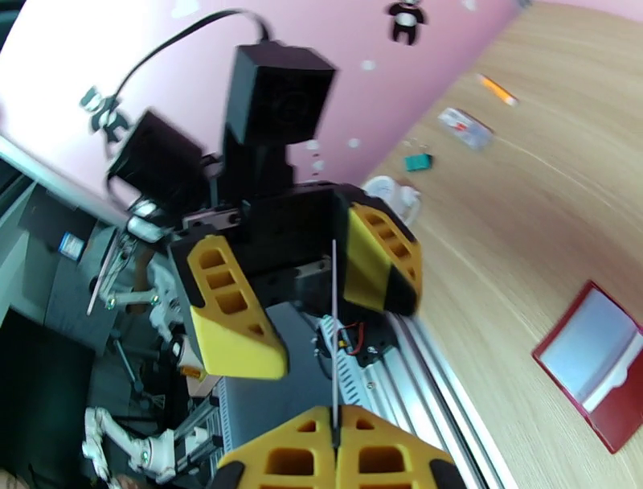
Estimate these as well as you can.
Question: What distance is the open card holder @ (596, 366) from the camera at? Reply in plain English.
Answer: The depth is 0.228 meters.

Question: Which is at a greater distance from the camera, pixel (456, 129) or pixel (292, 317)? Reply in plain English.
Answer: Pixel (292, 317) is farther.

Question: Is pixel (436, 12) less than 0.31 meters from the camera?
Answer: No

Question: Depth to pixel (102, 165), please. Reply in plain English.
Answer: Pixel (102, 165) sits about 0.568 meters away.

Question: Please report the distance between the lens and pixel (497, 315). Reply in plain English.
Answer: Close to 0.353 meters.

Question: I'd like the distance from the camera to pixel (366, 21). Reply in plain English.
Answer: About 0.557 meters from the camera.

